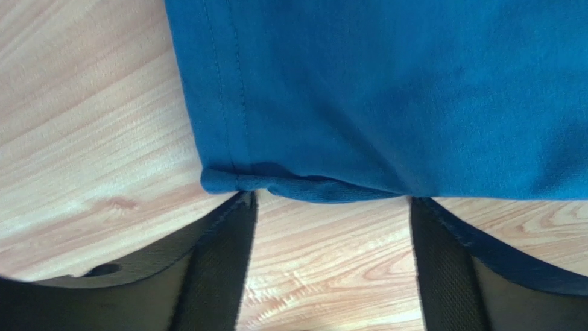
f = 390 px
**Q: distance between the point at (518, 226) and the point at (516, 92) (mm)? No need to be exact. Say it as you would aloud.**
Seventy-three millimetres.

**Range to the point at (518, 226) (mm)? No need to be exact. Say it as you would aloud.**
One hundred fifty-three millimetres.

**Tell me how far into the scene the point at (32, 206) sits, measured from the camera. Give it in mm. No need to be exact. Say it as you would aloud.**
One hundred seventy-six millimetres.

